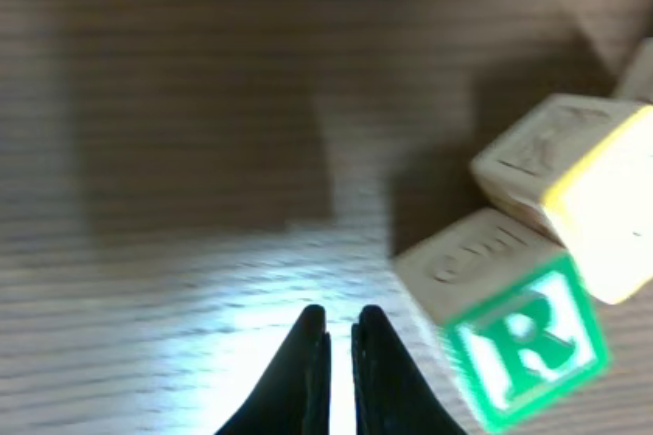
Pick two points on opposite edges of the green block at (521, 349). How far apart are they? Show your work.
Physical size ≈ 3.0 cm
Edge pixels: (462, 383), (592, 309)
Size in pixels = sqrt((592 - 462)^2 + (383 - 309)^2) = 150 px
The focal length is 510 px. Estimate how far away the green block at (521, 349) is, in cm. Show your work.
Distance from the camera = focal length * physical size / size in pixels = 510 * 3.0 / 150 = 10.2 cm
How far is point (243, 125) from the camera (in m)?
0.11
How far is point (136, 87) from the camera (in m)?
0.10
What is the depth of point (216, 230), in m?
0.11
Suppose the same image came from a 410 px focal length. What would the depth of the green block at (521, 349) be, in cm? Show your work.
Distance from the camera = focal length * physical size / size in pixels = 410 * 3.0 / 150 = 8.2 cm
